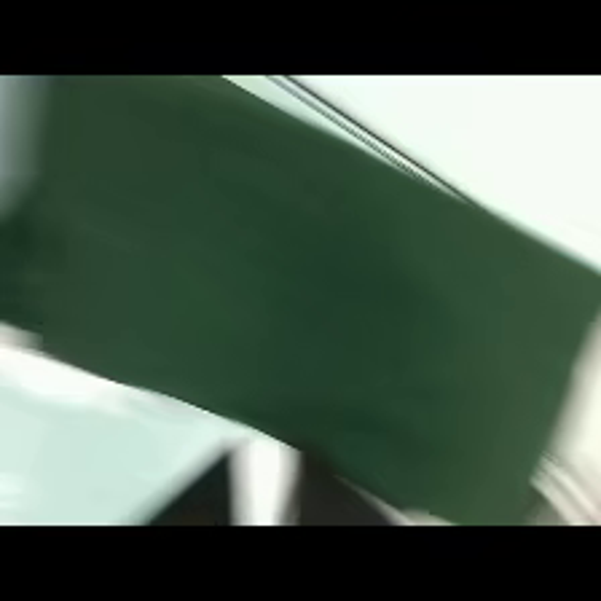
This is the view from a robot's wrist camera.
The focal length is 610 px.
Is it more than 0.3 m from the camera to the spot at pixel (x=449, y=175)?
yes
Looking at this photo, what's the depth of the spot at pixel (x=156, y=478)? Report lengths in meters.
0.445 m or so.
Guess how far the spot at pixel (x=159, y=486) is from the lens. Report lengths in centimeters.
It's about 44.7 cm away.
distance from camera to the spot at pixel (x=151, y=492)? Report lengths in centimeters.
Somewhere near 44.8 cm.
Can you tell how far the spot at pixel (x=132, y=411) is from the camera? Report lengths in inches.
The depth is 17.0 in.
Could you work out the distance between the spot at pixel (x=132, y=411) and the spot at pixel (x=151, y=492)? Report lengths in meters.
Somewhere around 0.064 m.
